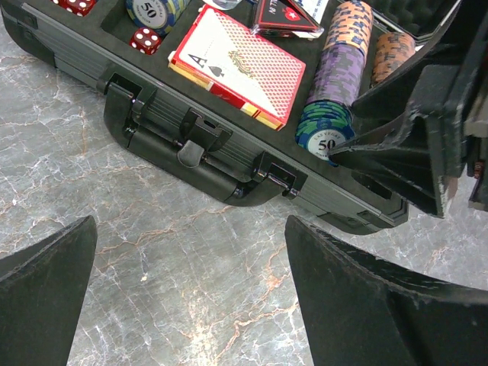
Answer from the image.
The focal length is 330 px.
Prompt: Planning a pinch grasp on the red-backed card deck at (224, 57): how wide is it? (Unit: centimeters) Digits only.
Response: 8.9

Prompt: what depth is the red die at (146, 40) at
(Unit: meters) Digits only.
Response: 0.232

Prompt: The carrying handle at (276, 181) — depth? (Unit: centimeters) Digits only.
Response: 22.7

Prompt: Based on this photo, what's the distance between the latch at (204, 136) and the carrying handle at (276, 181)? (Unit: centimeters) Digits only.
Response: 5.8

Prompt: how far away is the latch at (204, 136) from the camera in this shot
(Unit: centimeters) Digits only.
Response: 22.3

